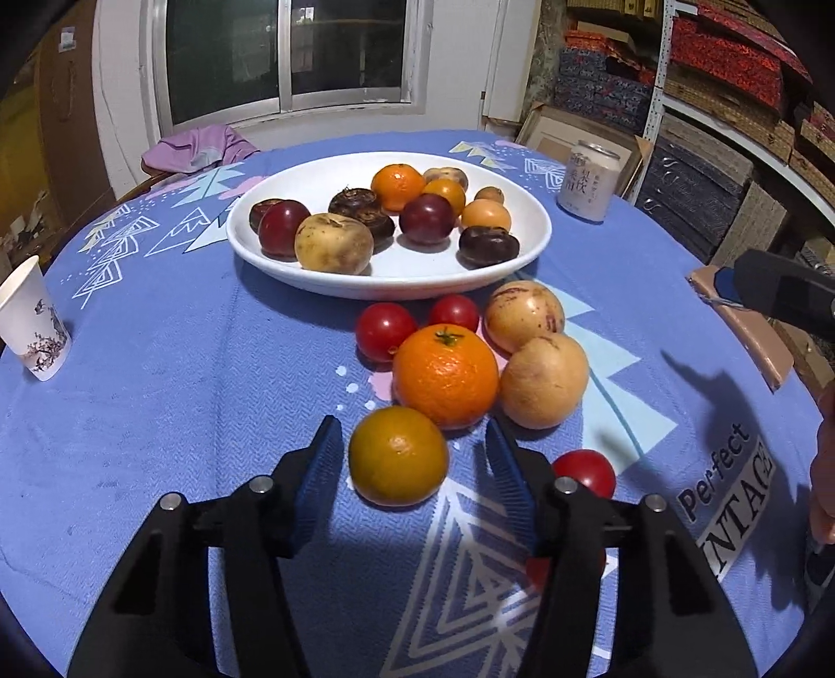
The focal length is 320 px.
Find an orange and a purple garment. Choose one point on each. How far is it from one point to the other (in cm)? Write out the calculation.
Orange: pixel (444, 370), depth ≈ 12.0 cm
Purple garment: pixel (189, 152), depth ≈ 68.4 cm
Offset across the image ≈ 93.3 cm
Depth offset = 68.4 - 12.0 = 56.4 cm
Total distance = sqrt(offset across the image^2 + depth offset^2) = sqrt(93.3^2 + 56.4^2) = 109.0 cm
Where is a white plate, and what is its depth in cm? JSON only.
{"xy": [355, 168], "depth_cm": 30.7}
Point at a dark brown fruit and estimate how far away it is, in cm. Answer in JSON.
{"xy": [482, 245], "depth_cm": 19.4}
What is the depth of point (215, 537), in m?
0.059
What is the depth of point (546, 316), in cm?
15.3
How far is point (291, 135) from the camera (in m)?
1.024
